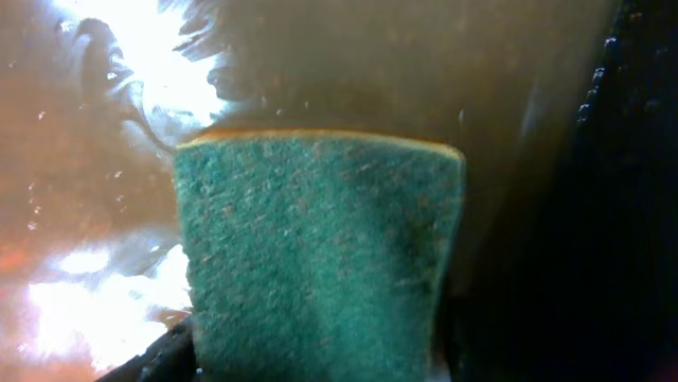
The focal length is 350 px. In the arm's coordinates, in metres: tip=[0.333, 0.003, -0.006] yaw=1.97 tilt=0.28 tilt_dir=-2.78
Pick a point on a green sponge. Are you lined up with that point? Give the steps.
Green sponge: pixel (318, 255)
Going straight down, the gripper lands at: (336, 313)
Gap right in the picture ≈ -0.004 m
Gap up in the picture ≈ 0.024 m
Picture right, in the arm's axes = (cos(yaw), sin(yaw)) = (cos(1.97), sin(1.97)) = (-0.389, 0.921)
Picture up, in the arm's axes = (-sin(yaw), cos(yaw)) = (-0.921, -0.389)
Move = gap right × picture right + gap up × picture up = -0.004 × (-0.389, 0.921) + 0.024 × (-0.921, -0.389) = (-0.021, -0.013) m
Target = tip + move = (0.333, 0.003) + (-0.021, -0.013) = (0.312, -0.010) m
Distance to move = √((-0.021)² + (-0.013)²) = 0.025 m
Lined up (within 0.02 m)? 0.025 ≥ 0.02, so no
